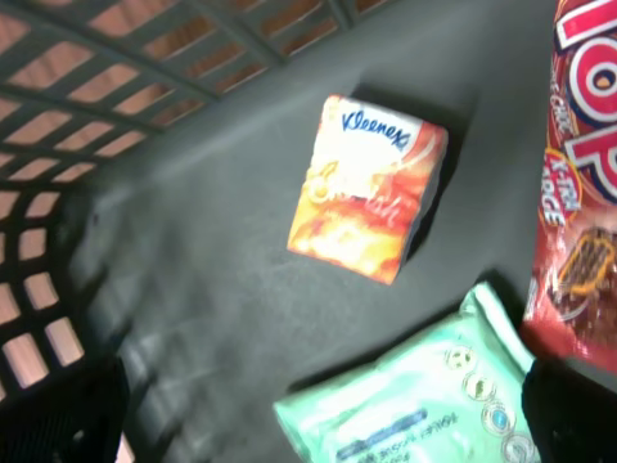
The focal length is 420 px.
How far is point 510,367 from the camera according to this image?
177mm

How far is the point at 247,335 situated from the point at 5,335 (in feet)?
0.397

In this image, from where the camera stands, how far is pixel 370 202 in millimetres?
173

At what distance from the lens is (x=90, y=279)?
0.831 ft

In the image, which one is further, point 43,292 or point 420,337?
point 43,292

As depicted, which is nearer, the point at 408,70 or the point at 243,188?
the point at 408,70

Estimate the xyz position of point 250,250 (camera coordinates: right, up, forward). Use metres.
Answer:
(-0.031, -0.010, 0.228)

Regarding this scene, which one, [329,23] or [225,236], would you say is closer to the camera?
[329,23]

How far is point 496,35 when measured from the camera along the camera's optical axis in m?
0.178

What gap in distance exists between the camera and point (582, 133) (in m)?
0.165

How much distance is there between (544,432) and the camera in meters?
0.086

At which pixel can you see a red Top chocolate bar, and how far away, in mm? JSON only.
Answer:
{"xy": [597, 180], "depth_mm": 165}

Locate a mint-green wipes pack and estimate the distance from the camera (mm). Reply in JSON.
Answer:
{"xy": [423, 405], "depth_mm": 185}

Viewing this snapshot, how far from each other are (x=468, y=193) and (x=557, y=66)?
0.206 feet

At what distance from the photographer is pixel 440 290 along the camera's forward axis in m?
0.202

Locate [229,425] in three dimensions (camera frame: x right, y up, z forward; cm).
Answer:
(-4.6, -11.4, 24.6)

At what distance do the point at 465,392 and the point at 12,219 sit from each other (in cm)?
23.9

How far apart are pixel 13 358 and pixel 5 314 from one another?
0.023 m

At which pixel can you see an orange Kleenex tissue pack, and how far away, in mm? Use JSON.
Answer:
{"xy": [365, 189], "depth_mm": 173}

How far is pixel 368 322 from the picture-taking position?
0.215m
